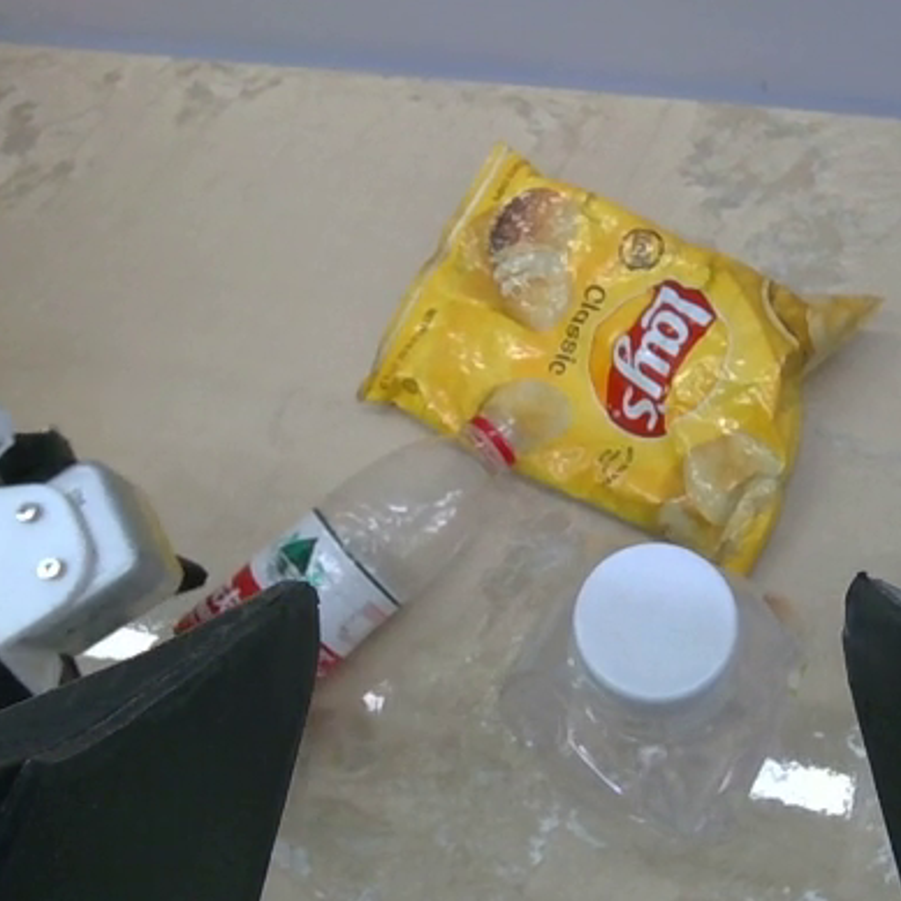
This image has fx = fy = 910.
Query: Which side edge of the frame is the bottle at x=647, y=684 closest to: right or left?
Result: right
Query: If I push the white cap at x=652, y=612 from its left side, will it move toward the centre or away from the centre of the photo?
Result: away from the centre
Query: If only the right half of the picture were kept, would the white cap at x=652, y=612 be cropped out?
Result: no
